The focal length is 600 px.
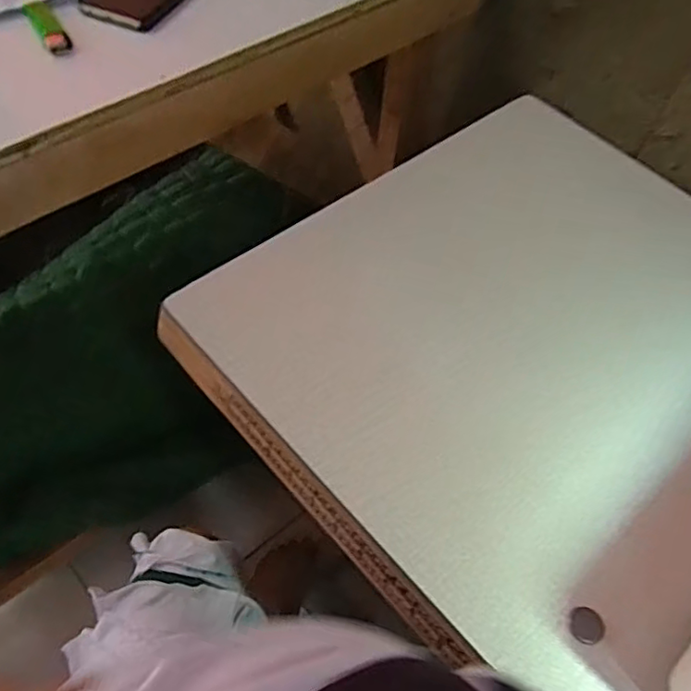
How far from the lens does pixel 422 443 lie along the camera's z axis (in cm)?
43.0

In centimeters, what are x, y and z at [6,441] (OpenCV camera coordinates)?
(-54.4, 15.9, 92.9)

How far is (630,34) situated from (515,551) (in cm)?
61.0

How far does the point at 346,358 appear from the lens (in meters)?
0.460

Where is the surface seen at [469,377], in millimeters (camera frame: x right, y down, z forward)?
(96, 29, 476)

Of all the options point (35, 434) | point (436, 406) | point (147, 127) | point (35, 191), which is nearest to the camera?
point (436, 406)

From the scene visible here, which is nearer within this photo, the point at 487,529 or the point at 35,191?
the point at 487,529

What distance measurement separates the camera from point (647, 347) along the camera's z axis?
1.652 ft

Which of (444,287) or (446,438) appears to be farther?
(444,287)

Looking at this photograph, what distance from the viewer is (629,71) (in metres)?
0.740

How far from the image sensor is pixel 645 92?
2.410ft

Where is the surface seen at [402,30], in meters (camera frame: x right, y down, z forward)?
(0.064, -0.357, 0.749)

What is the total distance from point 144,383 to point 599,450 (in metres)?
0.761

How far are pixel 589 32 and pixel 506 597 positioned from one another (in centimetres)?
66.5

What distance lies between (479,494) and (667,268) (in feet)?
0.952

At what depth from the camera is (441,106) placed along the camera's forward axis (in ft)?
2.944

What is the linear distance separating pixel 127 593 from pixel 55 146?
0.396 metres

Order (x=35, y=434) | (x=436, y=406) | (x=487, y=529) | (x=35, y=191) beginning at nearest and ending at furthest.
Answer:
(x=487, y=529) → (x=436, y=406) → (x=35, y=191) → (x=35, y=434)

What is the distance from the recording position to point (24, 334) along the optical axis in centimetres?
93.6

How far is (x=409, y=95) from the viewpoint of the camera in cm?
89.1

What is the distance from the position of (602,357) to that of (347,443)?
0.751ft

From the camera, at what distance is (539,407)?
46.6cm

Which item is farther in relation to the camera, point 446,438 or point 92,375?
point 92,375
